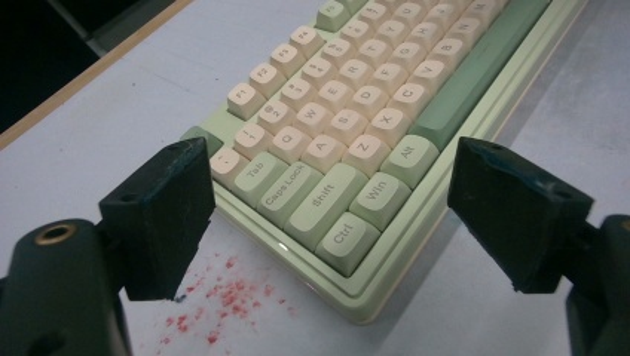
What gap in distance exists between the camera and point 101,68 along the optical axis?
15.67 inches

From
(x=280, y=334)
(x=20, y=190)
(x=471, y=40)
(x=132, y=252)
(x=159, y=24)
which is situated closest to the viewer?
(x=132, y=252)

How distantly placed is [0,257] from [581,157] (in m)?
0.361

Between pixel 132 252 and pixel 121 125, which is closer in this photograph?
pixel 132 252

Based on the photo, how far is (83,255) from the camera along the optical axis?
0.062m

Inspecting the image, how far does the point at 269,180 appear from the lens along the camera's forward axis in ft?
0.511

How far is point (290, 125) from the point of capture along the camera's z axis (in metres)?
0.176

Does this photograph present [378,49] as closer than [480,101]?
No

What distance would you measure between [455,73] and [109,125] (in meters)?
0.287

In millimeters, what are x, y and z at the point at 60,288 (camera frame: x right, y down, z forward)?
(-44, 19, 55)

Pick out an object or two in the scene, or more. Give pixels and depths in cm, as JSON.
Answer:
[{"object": "keyboard", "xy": [387, 134], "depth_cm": 15.1}]

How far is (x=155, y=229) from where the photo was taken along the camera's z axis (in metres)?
0.072

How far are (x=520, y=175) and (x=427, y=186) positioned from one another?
0.203ft

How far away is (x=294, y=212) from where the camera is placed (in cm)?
14.1

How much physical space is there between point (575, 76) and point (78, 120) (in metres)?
0.396

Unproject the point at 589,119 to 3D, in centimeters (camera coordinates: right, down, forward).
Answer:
(13.3, -2.9, 15.5)

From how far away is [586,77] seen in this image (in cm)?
16.8

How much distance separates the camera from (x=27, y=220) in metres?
0.244
